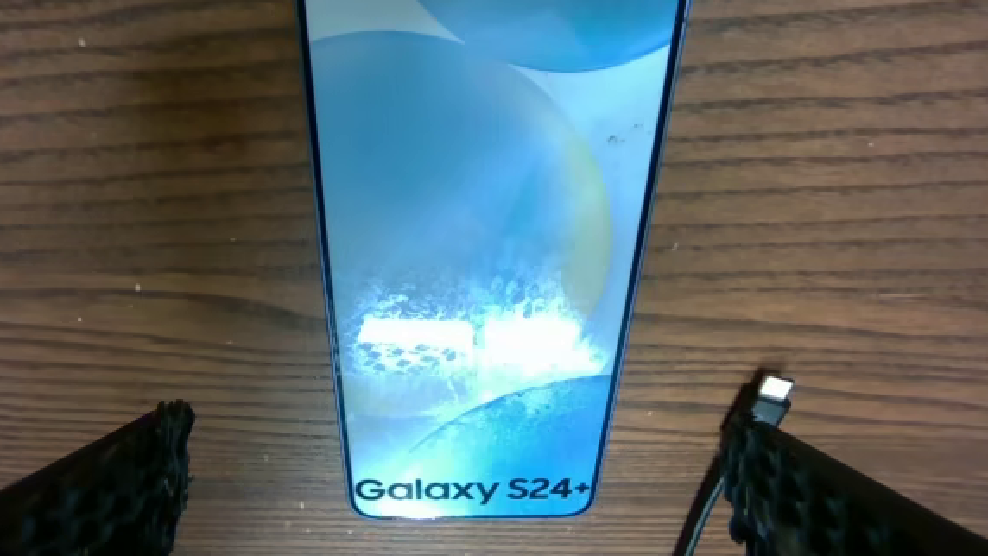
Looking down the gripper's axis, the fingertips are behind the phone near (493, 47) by 5 centimetres.
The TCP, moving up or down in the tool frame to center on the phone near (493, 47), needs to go 6 centimetres up.
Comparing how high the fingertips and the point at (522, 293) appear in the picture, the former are lower.
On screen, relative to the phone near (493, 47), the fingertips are lower.
